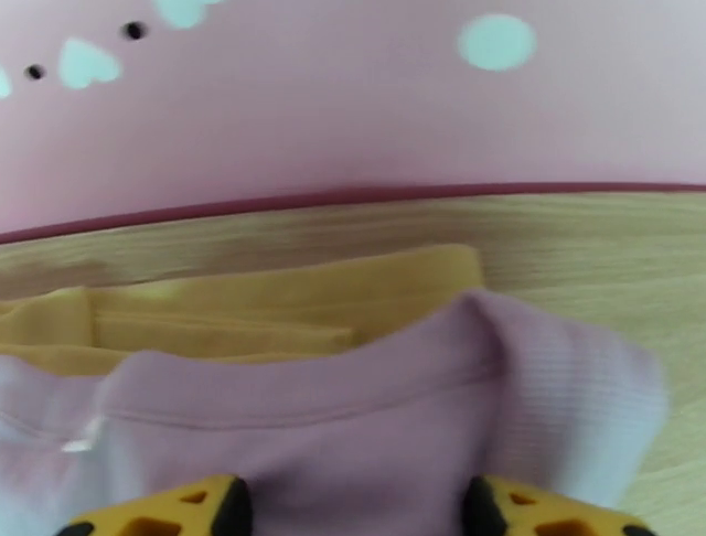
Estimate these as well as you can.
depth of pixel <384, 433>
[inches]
3.5 inches
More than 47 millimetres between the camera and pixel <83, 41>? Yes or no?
yes
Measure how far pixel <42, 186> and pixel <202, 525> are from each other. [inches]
6.9 inches
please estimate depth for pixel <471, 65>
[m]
0.129 metres
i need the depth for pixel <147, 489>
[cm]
8.7 centimetres
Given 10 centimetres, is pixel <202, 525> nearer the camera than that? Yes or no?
yes
